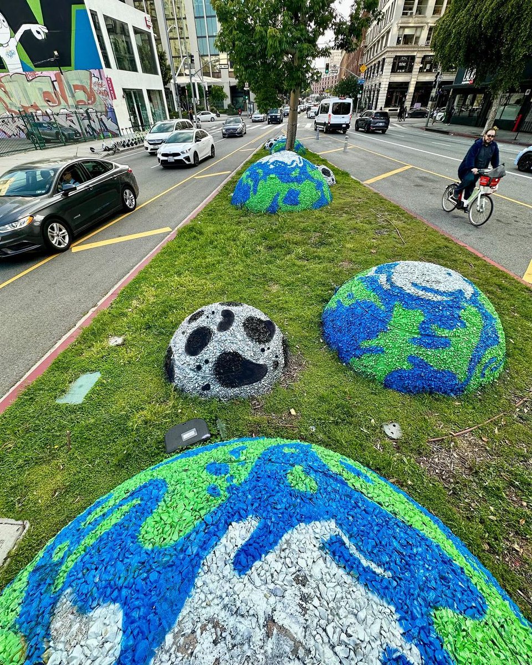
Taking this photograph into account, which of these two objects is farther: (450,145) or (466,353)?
(450,145)

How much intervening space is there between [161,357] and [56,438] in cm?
137

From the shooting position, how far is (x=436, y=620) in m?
1.13

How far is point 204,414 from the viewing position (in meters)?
3.34

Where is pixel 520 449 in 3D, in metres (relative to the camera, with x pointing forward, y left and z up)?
(2.97, -2.33, -1.07)

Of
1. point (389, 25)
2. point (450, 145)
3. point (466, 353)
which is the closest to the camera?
point (466, 353)

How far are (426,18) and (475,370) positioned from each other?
230 ft

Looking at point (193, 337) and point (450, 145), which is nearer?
point (193, 337)

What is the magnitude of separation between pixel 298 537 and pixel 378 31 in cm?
8674

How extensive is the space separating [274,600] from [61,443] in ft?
9.40

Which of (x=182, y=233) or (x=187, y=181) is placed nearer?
(x=182, y=233)

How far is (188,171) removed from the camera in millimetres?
15578

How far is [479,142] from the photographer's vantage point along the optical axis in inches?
286

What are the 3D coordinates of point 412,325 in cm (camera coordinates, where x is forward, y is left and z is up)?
(332, -150, 7)

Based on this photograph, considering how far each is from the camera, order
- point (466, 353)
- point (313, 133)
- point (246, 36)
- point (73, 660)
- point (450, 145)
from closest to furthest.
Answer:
point (73, 660) → point (466, 353) → point (246, 36) → point (450, 145) → point (313, 133)

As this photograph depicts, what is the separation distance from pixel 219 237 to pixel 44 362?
4.47 meters

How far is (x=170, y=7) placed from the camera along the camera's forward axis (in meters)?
62.4

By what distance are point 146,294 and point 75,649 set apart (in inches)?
192

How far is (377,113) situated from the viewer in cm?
2964

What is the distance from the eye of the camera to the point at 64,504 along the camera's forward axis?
2.65 m

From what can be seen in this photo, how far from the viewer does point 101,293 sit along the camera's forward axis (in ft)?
18.9

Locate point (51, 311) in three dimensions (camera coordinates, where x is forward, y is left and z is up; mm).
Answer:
(5297, 3504, 340)

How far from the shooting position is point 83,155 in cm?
2200
